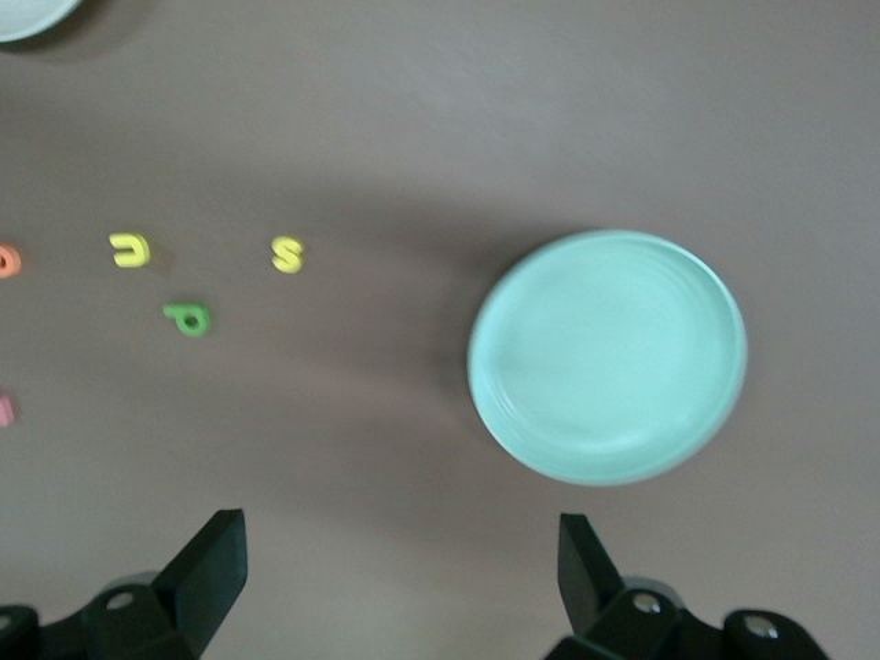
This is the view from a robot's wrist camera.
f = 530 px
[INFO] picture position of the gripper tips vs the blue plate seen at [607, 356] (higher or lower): lower
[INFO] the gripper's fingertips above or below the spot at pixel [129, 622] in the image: above
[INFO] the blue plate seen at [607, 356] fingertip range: 28.5 centimetres
